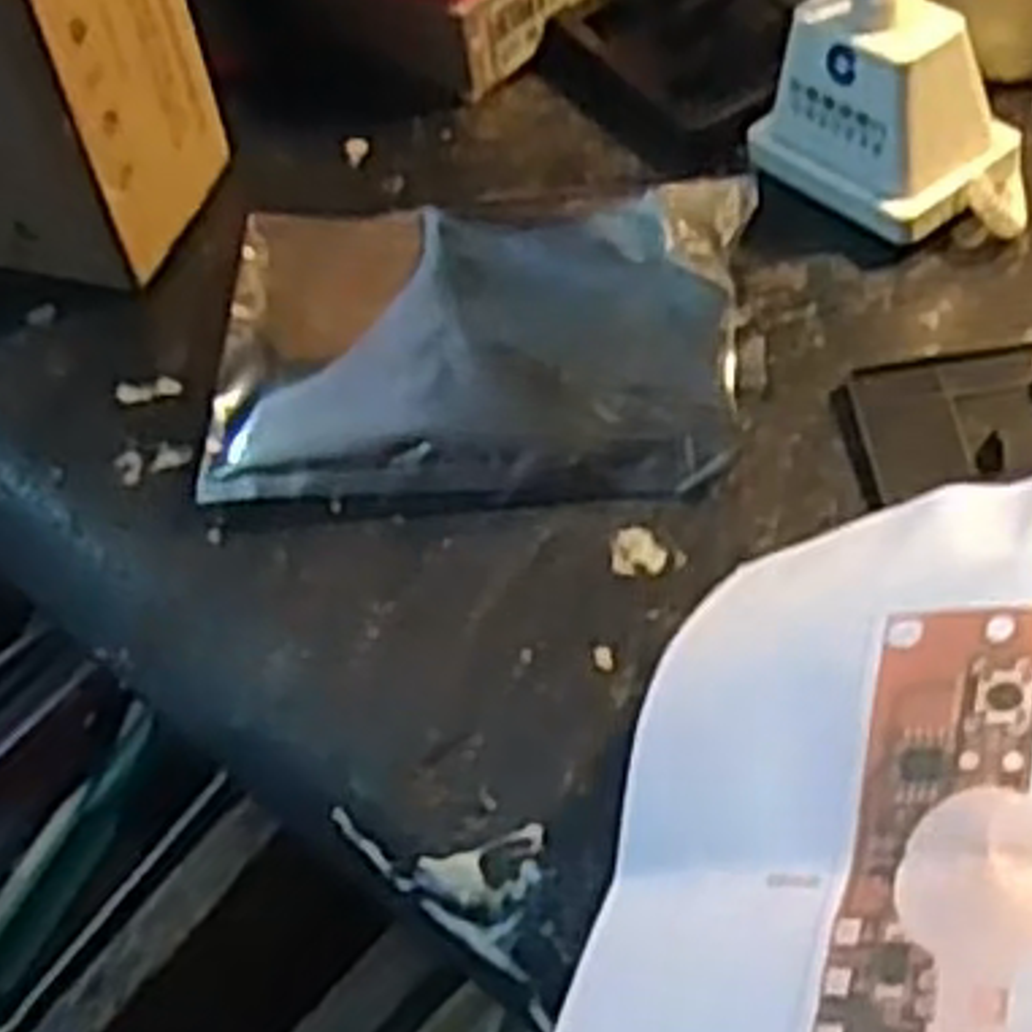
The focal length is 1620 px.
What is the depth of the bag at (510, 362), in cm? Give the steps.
Edge pixels: (223, 351), (741, 337)
Actual size ≈ 12.6 cm
Size in pixels = sqrt((741 - 223)^2 + (351 - 337)^2) = 518 px
Distance from the camera = focal length * actual size / size in pixels = 1620 * 12.6 / 518 = 39.4 cm
